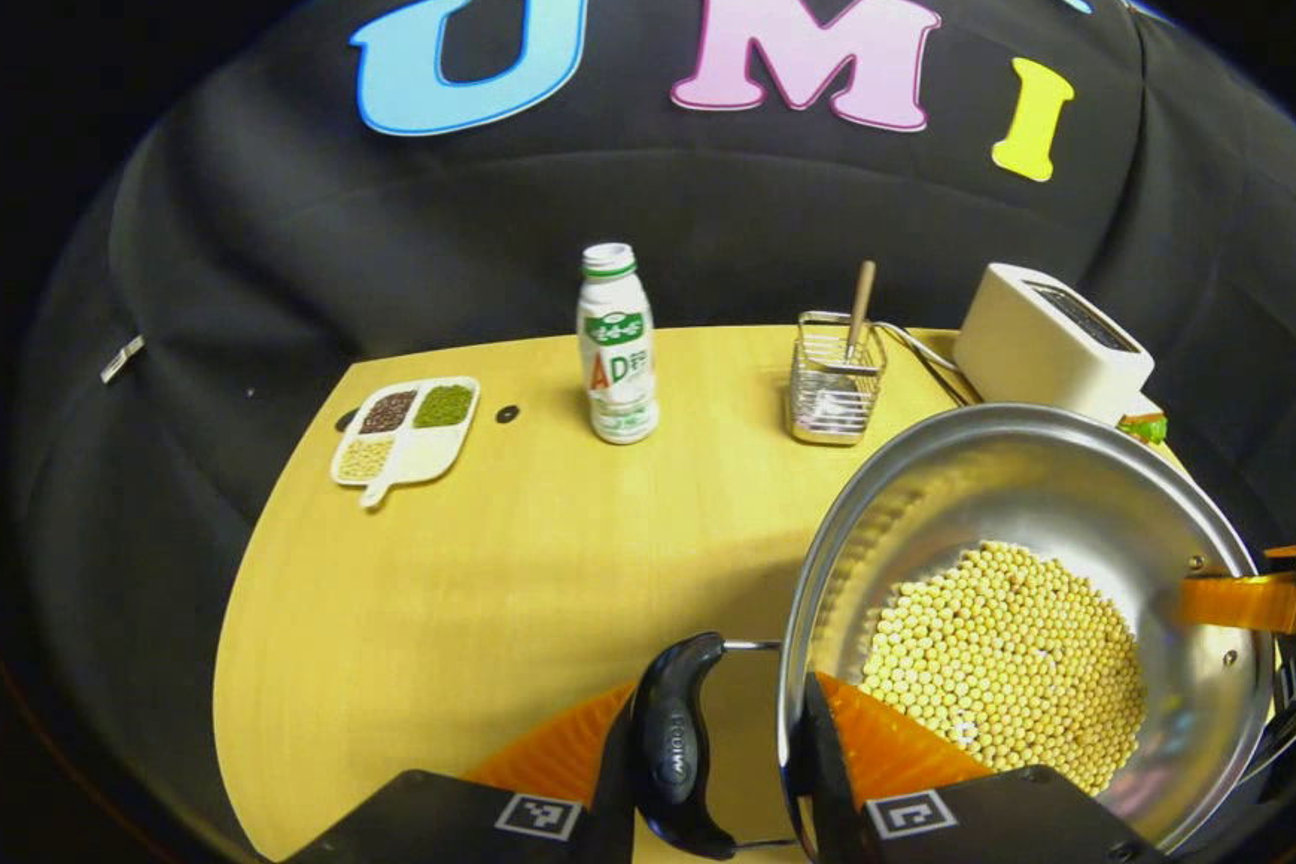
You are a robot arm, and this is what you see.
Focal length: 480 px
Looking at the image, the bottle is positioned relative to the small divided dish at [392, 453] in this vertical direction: up.
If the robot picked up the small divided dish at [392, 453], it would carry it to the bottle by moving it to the right in the frame.
